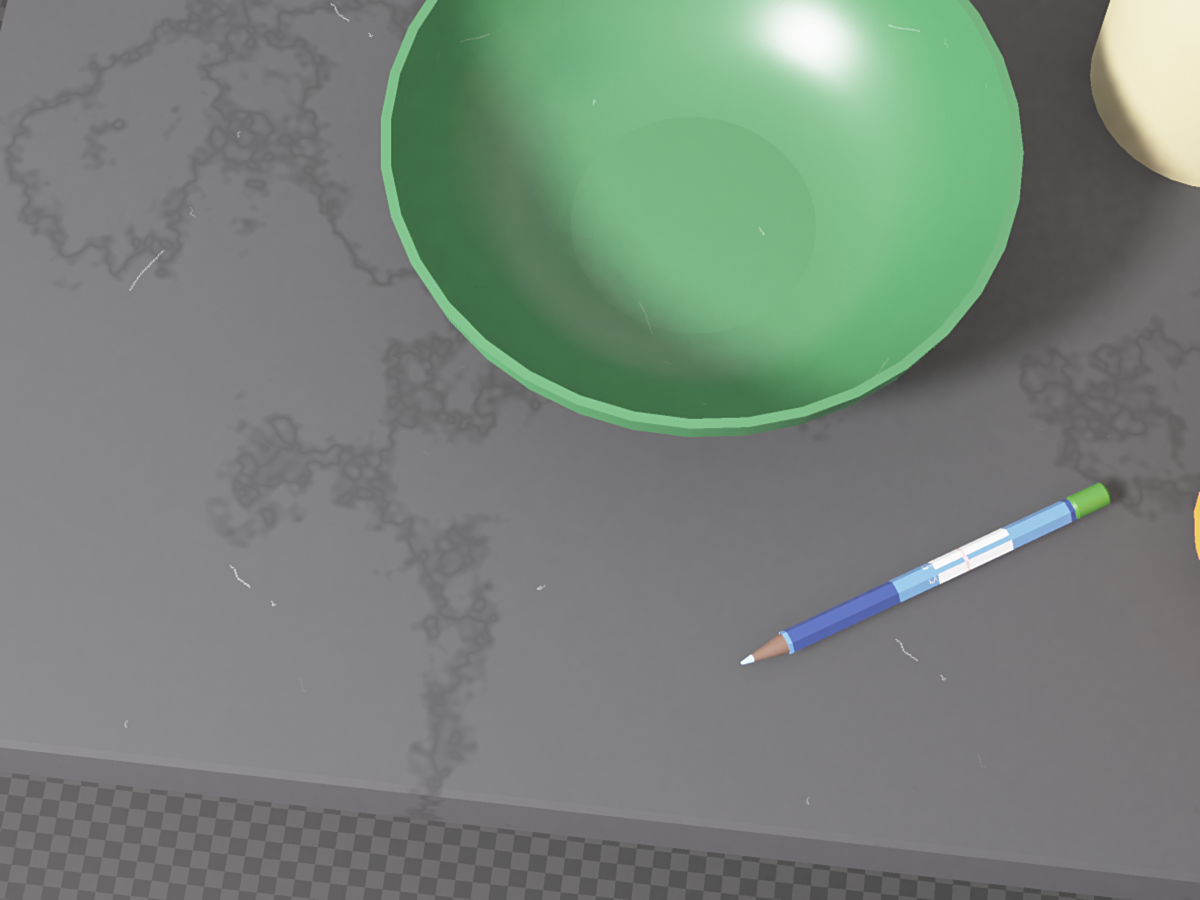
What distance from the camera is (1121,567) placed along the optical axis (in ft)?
2.725

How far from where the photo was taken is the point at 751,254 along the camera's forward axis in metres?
0.868

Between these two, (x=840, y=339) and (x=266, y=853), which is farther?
(x=266, y=853)

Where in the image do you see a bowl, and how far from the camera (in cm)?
(702, 195), 87.6 cm

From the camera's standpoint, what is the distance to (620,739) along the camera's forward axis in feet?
2.645

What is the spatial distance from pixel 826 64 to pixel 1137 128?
0.333ft

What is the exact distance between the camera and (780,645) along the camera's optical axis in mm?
812

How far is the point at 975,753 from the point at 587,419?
157mm

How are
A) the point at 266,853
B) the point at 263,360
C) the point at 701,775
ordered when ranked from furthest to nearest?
the point at 266,853
the point at 263,360
the point at 701,775

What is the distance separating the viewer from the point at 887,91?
873 millimetres

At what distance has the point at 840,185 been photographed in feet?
2.875

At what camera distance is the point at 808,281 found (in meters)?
0.863

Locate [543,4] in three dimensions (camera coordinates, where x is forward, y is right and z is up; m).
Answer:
(0.874, -0.018, 0.142)

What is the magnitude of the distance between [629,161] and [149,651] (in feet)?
0.721

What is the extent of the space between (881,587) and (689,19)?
201 millimetres

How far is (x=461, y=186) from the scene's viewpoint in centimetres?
85.7

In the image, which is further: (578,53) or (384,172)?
(578,53)

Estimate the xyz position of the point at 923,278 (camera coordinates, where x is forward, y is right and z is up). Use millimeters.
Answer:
(844, 100, 53)
